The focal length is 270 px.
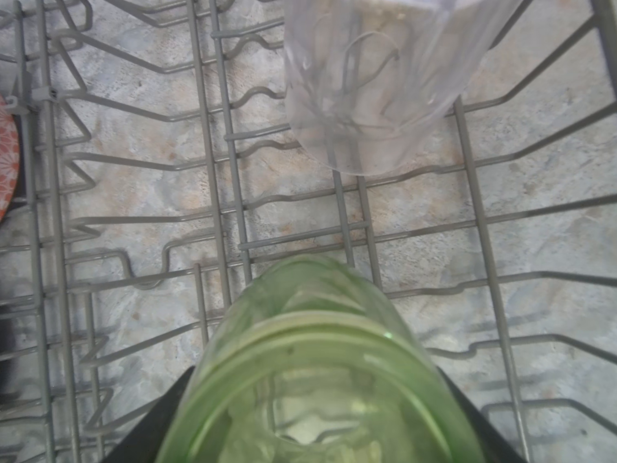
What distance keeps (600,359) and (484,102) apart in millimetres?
139

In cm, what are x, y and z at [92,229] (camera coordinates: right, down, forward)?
(-13.4, -0.1, 17.2)

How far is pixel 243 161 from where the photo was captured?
0.533 ft

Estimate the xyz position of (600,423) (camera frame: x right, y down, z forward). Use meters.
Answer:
(0.148, 0.090, 0.138)

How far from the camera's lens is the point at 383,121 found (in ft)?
0.341

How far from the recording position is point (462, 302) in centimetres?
14.7

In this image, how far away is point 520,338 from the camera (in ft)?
0.473

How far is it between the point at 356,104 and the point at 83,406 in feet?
0.719

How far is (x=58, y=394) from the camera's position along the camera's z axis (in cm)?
16.9

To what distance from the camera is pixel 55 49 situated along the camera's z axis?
0.178 metres

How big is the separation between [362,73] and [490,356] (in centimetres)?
14.7

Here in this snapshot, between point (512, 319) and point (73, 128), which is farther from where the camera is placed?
point (73, 128)

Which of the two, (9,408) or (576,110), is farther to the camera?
(9,408)

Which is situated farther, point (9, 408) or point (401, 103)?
point (9, 408)

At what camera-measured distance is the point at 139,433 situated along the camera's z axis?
66mm

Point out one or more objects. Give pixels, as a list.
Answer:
- green tumbler (313, 320)

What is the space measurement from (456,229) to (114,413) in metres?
0.222

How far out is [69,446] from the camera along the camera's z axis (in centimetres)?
16.7
